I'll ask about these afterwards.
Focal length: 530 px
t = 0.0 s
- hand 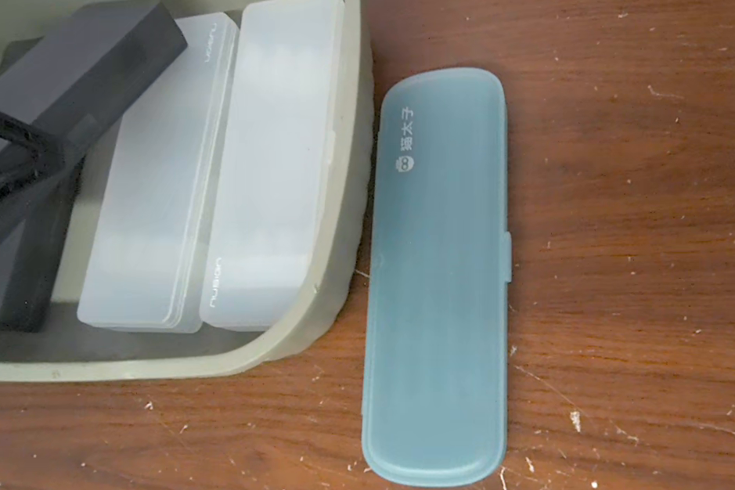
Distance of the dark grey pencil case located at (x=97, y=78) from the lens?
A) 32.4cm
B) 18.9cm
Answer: A
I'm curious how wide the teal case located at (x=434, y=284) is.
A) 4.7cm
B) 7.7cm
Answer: B
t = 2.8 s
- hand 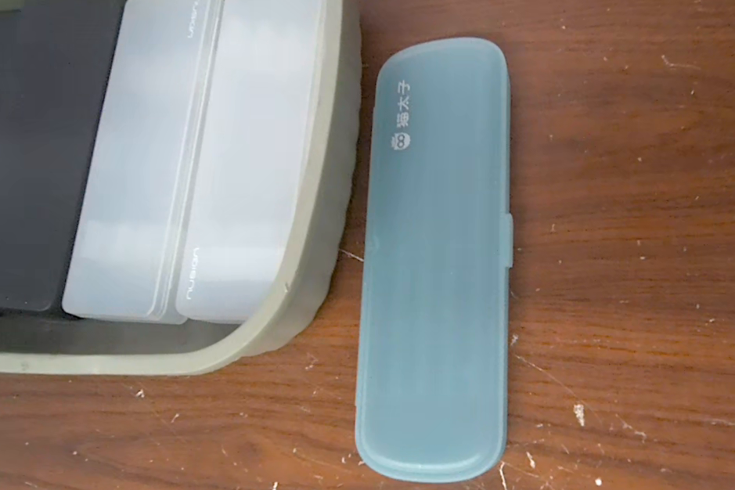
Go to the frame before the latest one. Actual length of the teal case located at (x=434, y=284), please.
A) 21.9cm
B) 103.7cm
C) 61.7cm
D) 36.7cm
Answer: A
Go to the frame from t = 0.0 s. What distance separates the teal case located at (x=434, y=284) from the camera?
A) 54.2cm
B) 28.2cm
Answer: B
